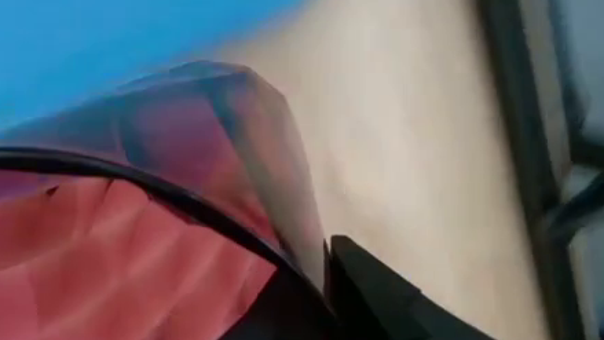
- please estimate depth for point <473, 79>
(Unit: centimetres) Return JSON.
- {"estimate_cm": 24.9}
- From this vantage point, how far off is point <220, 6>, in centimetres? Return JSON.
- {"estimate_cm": 21.4}
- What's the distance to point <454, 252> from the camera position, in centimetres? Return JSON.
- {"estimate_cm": 28.3}
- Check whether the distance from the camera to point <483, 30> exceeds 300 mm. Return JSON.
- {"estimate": false}
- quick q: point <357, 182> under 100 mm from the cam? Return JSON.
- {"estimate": false}
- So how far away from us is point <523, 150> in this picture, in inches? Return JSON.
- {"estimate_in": 10.2}
